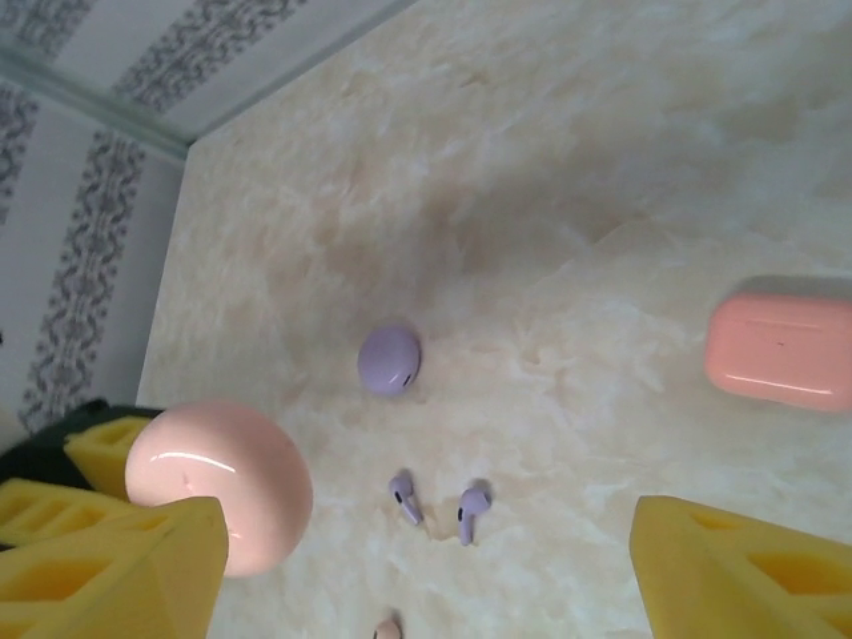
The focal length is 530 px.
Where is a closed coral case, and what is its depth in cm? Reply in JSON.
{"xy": [783, 349], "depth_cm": 20.8}
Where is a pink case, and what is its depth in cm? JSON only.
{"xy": [220, 486], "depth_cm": 12.2}
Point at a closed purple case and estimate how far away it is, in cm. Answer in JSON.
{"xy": [390, 360], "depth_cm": 35.4}
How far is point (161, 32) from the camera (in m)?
0.587
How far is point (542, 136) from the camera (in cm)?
33.8
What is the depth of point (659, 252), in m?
0.271
